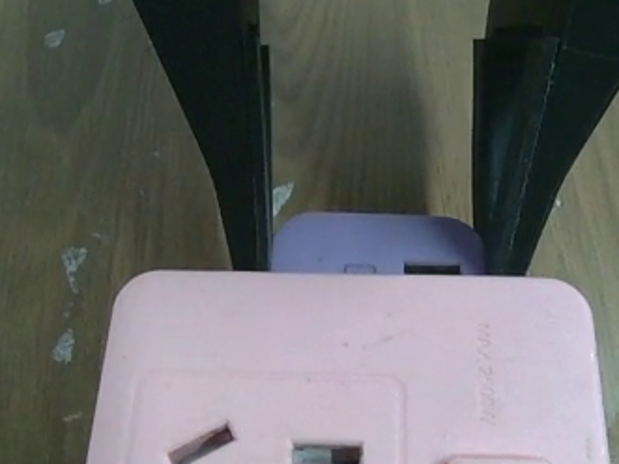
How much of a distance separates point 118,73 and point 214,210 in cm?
5.8

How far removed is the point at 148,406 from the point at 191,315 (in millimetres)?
12

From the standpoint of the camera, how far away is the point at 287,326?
3.53 inches

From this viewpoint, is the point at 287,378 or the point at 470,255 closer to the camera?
the point at 287,378

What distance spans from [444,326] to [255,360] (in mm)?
23

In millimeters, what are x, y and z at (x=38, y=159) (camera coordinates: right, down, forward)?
(-77, -20, 216)

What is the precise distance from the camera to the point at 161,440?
8.3 centimetres

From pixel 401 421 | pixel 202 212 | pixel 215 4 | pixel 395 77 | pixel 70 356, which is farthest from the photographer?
pixel 395 77

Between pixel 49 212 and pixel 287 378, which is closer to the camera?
pixel 287 378

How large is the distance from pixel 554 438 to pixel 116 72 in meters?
0.19

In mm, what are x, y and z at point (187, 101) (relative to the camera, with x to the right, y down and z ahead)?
(-21, -22, 132)

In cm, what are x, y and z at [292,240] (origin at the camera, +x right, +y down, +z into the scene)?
(-0.4, 0.2, 16.6)

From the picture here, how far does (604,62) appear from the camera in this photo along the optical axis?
0.420 ft

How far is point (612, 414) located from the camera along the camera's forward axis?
17.6cm

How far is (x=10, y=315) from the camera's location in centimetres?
19.1

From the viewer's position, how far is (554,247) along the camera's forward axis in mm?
200

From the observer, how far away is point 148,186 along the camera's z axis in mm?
211

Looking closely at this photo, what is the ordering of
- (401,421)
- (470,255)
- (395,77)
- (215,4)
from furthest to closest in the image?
1. (395,77)
2. (470,255)
3. (215,4)
4. (401,421)

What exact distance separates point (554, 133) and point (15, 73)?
16.7 cm

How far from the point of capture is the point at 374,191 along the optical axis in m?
0.21

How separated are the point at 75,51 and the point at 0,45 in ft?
0.08

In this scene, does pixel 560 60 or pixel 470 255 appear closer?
pixel 560 60

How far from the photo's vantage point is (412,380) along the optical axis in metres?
0.09
